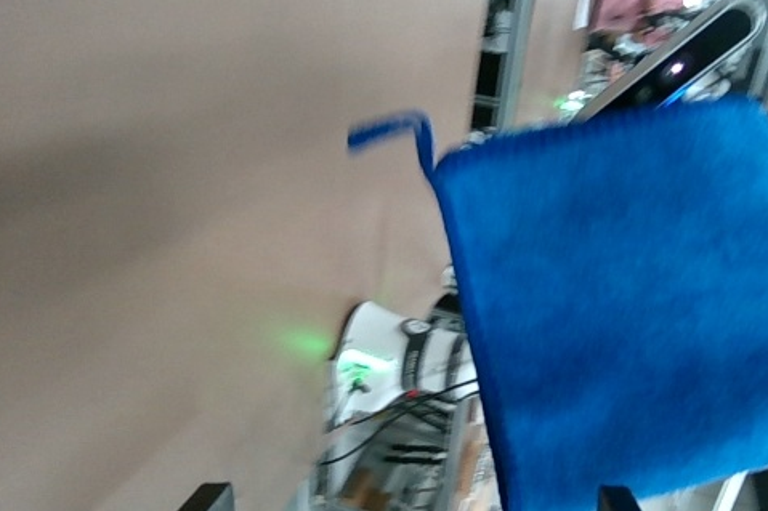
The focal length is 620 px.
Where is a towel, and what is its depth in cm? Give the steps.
Location: (651, 317)
Edges: (562, 125), (711, 480)
Size in pixels = √((711 − 562)² + (480 − 125)²) = 385 px
True size ≈ 14.1 cm
Depth = focal length × true size ÷ size in pixels = 620 × 14.1 ÷ 385 = 22.7 cm
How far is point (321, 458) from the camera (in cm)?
110.5
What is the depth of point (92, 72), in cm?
45.6
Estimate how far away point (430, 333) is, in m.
1.07
